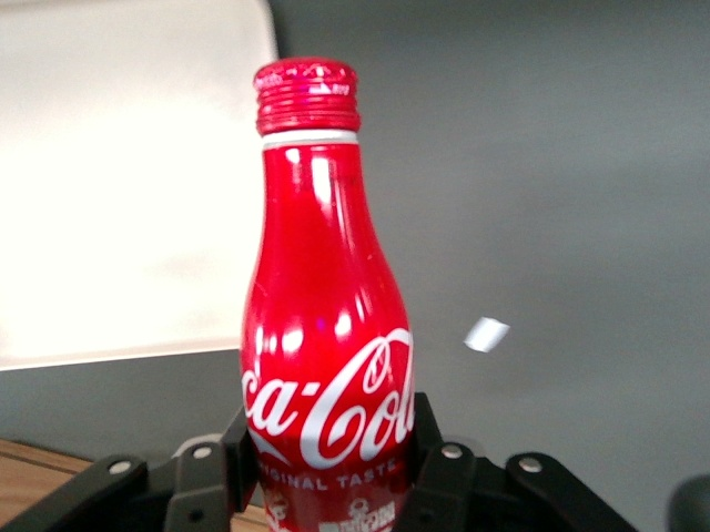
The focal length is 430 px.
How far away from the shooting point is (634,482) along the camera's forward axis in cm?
36.1

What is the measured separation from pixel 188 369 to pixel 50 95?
0.747 feet

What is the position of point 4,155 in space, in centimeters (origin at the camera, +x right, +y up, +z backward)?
(-26.4, 8.3, -31.4)

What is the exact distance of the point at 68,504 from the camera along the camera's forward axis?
8.8 centimetres

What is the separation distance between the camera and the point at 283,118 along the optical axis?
10.5 centimetres

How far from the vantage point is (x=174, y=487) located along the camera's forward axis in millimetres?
95

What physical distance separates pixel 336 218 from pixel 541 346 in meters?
0.280

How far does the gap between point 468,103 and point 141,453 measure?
39.3 cm

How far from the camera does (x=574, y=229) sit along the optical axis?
0.312 meters

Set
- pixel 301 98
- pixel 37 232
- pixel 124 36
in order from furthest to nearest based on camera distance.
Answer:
pixel 37 232 > pixel 124 36 > pixel 301 98

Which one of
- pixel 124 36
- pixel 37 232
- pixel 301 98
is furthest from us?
pixel 37 232

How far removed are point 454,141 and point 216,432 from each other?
30.4 centimetres

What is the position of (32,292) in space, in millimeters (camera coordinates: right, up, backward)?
(-263, -20, -340)

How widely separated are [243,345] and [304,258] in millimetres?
31

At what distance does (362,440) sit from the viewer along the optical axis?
0.364 ft

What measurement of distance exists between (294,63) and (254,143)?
214 mm

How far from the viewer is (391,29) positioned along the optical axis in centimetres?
28.6

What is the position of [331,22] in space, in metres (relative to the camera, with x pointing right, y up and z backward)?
(-0.019, 0.165, -0.286)

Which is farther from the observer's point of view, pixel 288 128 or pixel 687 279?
pixel 687 279

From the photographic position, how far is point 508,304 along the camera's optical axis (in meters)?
0.327

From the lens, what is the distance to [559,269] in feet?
1.048

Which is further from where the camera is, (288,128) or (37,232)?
(37,232)

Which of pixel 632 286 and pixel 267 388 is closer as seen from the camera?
pixel 267 388
